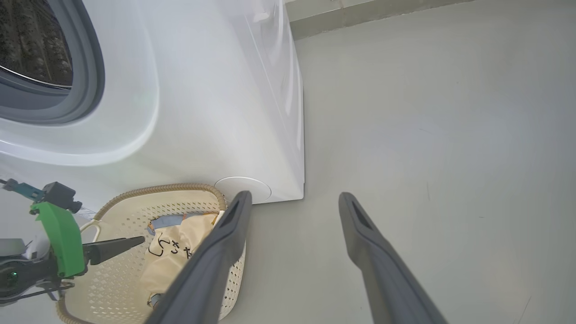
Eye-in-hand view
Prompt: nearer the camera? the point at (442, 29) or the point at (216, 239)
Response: The point at (216, 239), it seems.

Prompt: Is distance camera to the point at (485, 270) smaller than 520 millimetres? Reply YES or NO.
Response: YES

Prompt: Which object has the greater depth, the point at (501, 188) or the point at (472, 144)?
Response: The more distant is the point at (472, 144).

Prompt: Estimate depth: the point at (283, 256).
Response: Around 400 millimetres.

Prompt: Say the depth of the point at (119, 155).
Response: Approximately 345 millimetres.

